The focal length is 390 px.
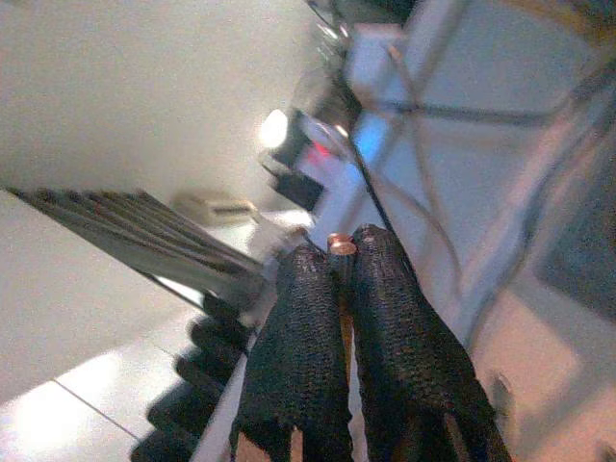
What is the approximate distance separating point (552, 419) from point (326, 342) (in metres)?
0.273

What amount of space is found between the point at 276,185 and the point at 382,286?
1.702 feet

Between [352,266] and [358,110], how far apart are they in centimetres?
45.0

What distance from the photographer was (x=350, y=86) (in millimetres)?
464

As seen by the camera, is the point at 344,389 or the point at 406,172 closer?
the point at 344,389

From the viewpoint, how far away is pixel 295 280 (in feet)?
0.258

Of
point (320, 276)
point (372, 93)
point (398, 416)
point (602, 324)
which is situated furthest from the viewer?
point (372, 93)

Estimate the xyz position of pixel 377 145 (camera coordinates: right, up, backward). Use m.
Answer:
(0.080, 0.103, -0.472)

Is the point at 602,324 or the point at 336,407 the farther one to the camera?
the point at 602,324

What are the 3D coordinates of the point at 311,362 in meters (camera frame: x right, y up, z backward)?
(0.000, -0.021, -0.061)

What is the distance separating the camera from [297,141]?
550mm

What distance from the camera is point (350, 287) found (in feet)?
0.303

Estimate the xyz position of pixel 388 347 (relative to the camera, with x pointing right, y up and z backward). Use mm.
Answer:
(12, -19, -63)

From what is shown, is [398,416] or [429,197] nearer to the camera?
[398,416]

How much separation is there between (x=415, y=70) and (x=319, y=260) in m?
0.437

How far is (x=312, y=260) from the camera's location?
0.087 metres

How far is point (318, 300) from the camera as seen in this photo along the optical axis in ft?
0.235

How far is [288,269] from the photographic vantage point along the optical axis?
86 millimetres

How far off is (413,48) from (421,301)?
1.496 feet

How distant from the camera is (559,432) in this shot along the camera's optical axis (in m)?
0.247

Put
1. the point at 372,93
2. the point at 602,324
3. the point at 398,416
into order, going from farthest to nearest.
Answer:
the point at 372,93, the point at 602,324, the point at 398,416

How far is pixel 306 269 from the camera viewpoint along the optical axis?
0.083 m
